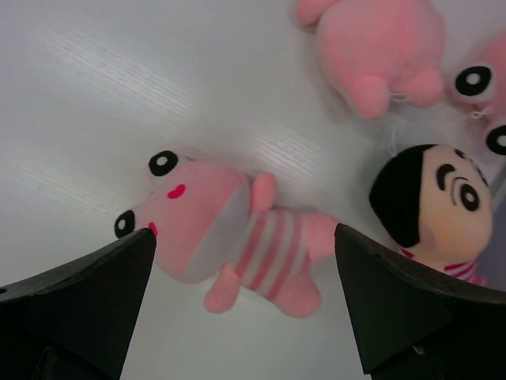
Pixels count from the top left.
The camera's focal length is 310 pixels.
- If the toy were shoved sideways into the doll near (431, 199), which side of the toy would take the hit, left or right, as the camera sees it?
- Right.
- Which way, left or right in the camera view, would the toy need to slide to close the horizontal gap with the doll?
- Right.
